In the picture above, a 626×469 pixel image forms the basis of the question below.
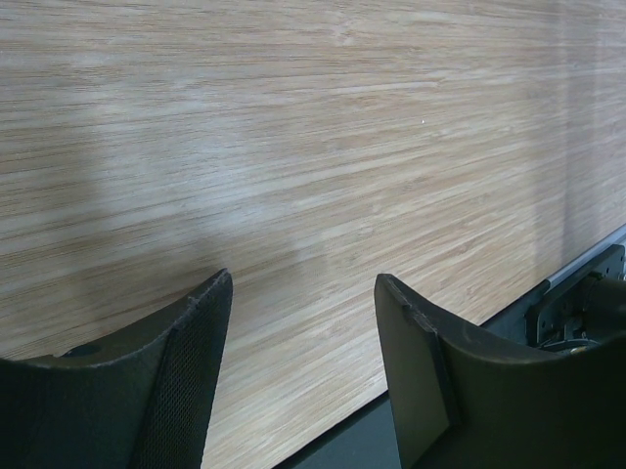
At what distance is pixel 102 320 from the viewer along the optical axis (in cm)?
12.6

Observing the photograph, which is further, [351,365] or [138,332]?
[351,365]

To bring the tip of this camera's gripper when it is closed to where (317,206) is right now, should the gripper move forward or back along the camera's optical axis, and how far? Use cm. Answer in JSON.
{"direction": "forward", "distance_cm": 2.4}

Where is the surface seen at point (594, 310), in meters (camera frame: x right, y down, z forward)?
(0.247, 0.065, 0.335)

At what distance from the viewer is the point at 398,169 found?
20.1 centimetres

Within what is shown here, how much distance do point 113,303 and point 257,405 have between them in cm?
7.9

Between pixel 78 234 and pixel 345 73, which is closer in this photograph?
pixel 78 234

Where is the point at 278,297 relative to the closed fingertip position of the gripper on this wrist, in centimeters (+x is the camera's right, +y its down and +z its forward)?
(-1.2, 0.8, 1.8)

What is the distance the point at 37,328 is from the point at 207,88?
3.77 inches

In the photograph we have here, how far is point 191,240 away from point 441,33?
17.3 centimetres

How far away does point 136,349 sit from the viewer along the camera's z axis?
0.08 metres

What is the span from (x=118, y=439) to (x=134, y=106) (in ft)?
0.33

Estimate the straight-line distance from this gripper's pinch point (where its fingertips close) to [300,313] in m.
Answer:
0.03

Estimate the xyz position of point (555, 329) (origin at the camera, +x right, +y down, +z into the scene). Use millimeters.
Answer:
(206, 80, 324)

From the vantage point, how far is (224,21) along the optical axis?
0.14 meters

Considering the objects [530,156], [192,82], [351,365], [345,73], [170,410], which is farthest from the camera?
[530,156]

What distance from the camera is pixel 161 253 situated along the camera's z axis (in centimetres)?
13.5

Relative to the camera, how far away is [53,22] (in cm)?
10.8

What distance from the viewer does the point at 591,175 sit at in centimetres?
35.8

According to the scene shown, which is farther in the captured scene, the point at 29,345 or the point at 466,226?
the point at 466,226

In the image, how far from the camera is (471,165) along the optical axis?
241 millimetres

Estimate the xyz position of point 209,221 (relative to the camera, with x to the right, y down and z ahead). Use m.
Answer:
(-0.039, -0.006, 0.144)

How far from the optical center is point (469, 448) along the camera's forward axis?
0.07 metres

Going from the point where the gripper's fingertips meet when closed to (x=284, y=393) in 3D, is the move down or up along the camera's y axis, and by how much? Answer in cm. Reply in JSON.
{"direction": "down", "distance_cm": 5.4}

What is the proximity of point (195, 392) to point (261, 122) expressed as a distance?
10.0 cm

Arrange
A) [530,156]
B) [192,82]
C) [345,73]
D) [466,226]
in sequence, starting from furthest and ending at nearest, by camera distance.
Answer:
[530,156]
[466,226]
[345,73]
[192,82]

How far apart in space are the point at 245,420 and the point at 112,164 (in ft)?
0.39
